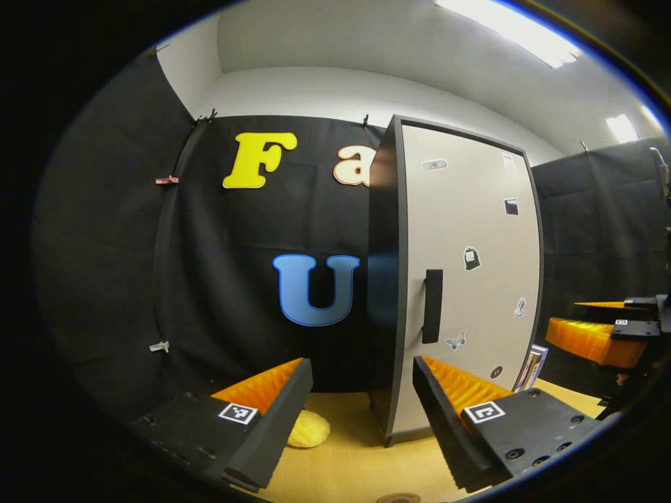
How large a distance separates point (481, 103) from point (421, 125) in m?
1.856

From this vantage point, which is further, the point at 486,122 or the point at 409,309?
the point at 486,122

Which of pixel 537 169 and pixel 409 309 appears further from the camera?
pixel 537 169

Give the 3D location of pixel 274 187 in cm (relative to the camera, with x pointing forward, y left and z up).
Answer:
(82.0, 24.3, 28.1)

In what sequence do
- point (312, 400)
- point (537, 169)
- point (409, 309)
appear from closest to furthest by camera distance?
point (409, 309) < point (312, 400) < point (537, 169)

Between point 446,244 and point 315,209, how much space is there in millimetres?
578

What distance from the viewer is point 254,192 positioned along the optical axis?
0.801 meters

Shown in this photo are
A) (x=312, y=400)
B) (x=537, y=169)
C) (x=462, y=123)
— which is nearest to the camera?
(x=312, y=400)

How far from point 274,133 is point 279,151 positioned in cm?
12.4

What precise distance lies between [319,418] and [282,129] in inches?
49.74

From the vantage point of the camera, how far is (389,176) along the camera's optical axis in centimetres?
44.2

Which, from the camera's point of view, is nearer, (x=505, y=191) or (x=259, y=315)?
(x=505, y=191)

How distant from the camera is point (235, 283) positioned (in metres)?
0.757

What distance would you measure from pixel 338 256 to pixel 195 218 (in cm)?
59.1

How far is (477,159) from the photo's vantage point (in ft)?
1.264

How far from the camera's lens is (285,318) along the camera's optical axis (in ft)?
2.560

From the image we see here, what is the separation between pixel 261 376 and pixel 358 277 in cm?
73.3

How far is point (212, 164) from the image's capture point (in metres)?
0.771

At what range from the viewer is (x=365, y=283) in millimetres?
838

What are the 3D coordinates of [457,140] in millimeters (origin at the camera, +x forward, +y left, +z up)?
(394, -268, 292)

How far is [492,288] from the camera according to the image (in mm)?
360

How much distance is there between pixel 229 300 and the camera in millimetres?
747

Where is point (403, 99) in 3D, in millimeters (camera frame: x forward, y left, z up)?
(1134, -422, 1180)
